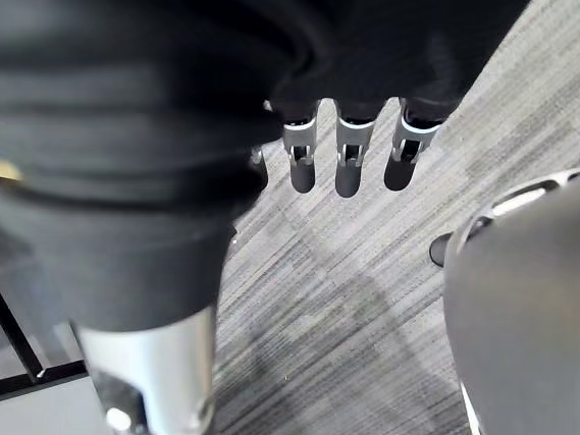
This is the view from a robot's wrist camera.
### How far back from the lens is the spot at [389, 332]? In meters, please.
0.590 m.

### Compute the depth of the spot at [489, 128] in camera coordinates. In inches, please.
22.0 in.

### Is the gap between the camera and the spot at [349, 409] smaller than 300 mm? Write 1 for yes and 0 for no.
0

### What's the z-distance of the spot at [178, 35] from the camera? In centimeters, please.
4.4 cm.

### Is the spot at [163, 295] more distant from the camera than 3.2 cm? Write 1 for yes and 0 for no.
1

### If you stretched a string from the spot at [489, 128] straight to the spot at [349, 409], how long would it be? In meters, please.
0.601 m.

